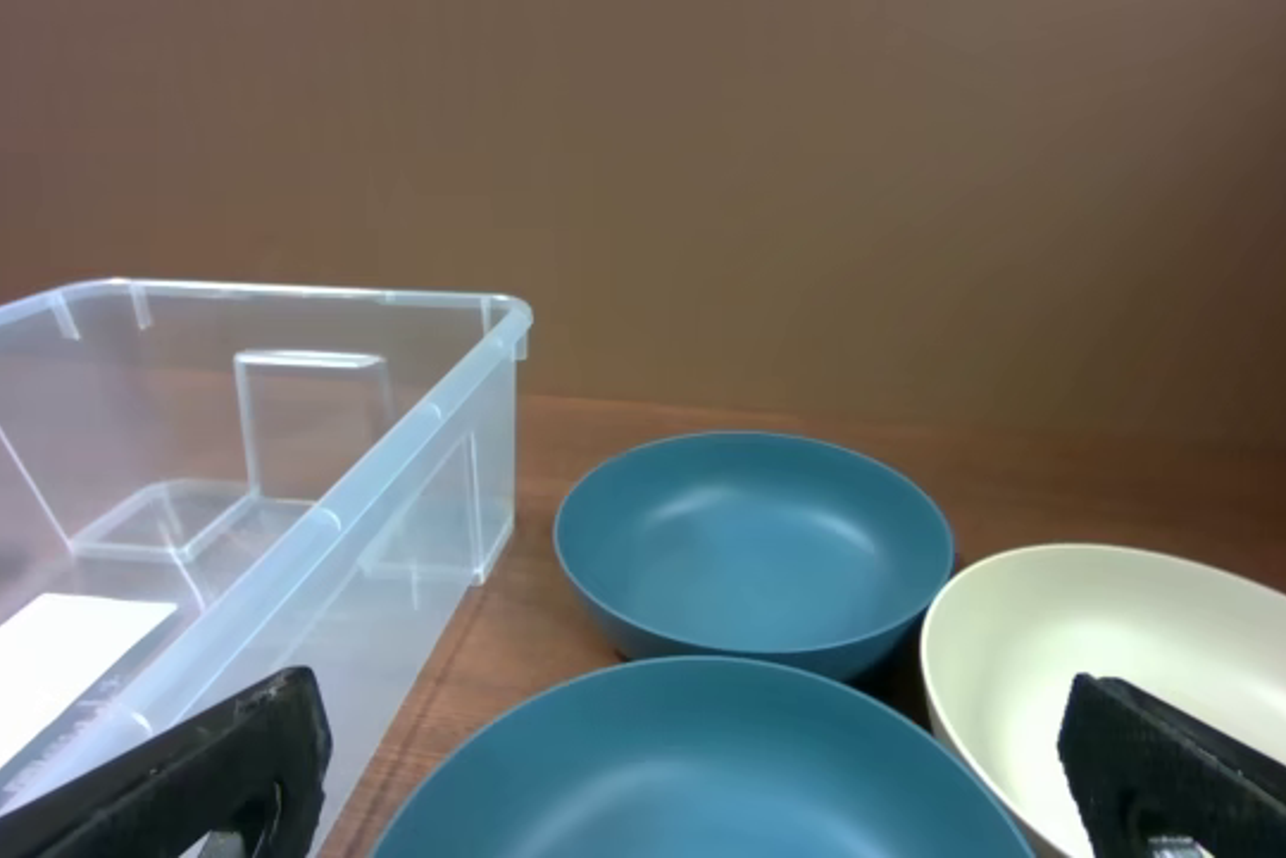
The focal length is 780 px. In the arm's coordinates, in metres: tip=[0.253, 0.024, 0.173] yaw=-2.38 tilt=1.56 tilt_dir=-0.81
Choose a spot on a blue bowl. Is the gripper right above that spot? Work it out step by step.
Blue bowl: pixel (756, 546)
Where the gripper would land: below the image
Offset right in the image ≈ 0.029 m
Offset up in the image ≈ 0.312 m
Image right, in the arm's axes = (cos(yaw), sin(yaw)) = (cos(-2.38), sin(-2.38)) = (-0.724, -0.690)
Image up, in the arm's axes = (-sin(yaw), cos(yaw)) = (0.690, -0.724)
Move = offset right × image right + offset up × image up = 0.029 × (-0.724, -0.690) + 0.312 × (0.690, -0.724) = (0.194, -0.246) m
Goal = tip + move = (0.253, 0.024) + (0.194, -0.246) = (0.447, -0.222) m
Distance to move = √(0.194² + (-0.246)²) = 0.313 m
Lined up (within 0.02 m)? 0.313 ≥ 0.02, so no
